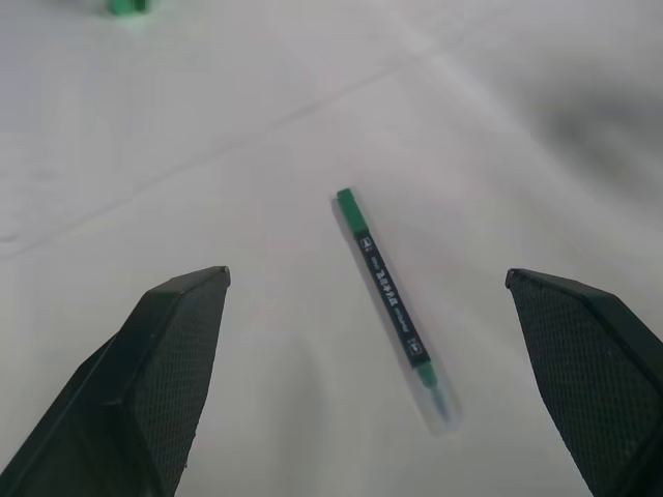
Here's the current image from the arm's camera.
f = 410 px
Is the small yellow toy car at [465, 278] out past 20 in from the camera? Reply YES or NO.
not in this picture
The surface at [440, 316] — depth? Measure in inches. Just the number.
8.3
